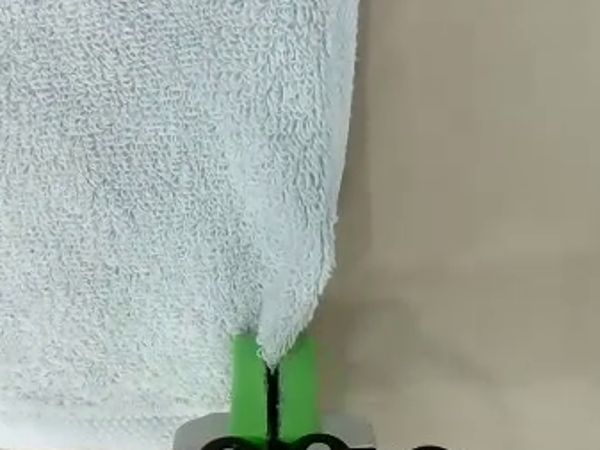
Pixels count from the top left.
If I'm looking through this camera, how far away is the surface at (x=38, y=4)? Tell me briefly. Close to 12.9 centimetres.
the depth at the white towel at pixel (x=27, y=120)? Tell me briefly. I'd say 13.9 centimetres.
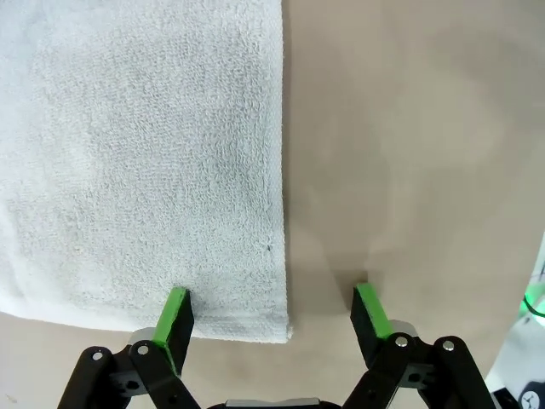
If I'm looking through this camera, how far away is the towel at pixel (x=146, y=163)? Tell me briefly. Close to 12.5 centimetres.
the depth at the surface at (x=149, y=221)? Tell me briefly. I'd say 13.4 centimetres.
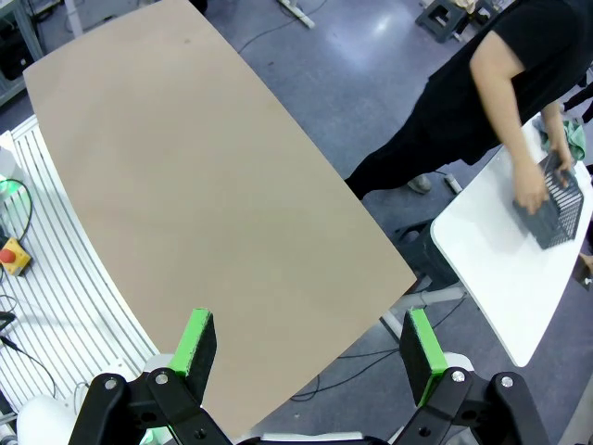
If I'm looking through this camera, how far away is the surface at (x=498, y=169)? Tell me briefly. Close to 105.3 centimetres.
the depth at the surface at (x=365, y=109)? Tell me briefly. I'd say 209.2 centimetres.
